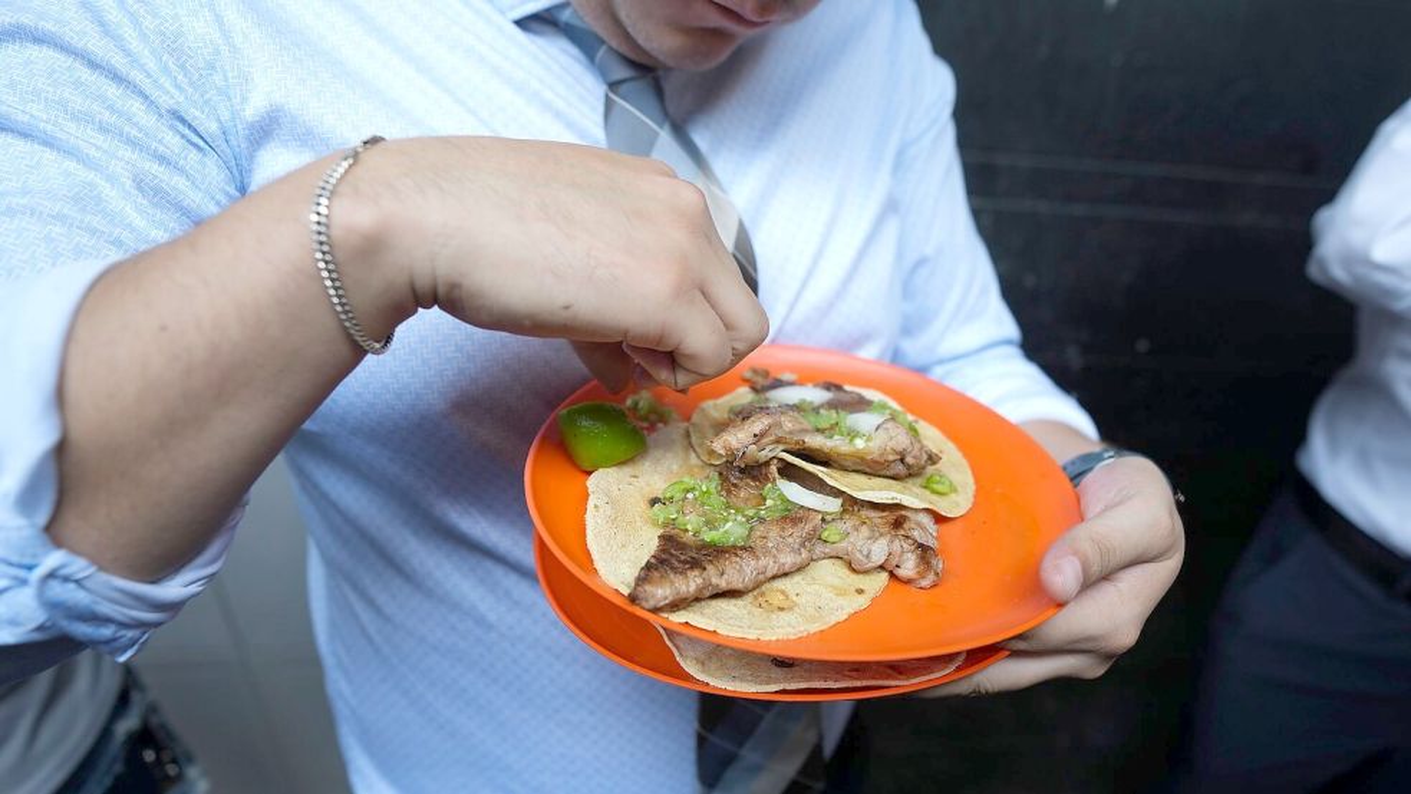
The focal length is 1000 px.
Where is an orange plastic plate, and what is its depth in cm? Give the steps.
Location: (899, 612)
Edge pixels: (524, 483), (1075, 521)
Size in the image = sqrt((1075 - 524)^2 + (521 - 483)^2) = 552 px
Physical size: about 23.7 cm
Distance from the camera = focal length * physical size / size in the image = 1000 * 23.7 / 552 = 42.9 cm
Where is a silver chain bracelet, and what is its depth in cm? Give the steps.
Location: (326, 247)
Edge pixels: (332, 167), (363, 348)
Size in the image = sqrt((363 - 332)^2 + (348 - 167)^2) = 184 px
Physical size: about 5.8 cm
Distance from the camera = focal length * physical size / size in the image = 1000 * 5.8 / 184 = 31.5 cm
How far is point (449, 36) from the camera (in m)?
0.459
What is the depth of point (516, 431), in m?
0.474
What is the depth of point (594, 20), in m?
0.477
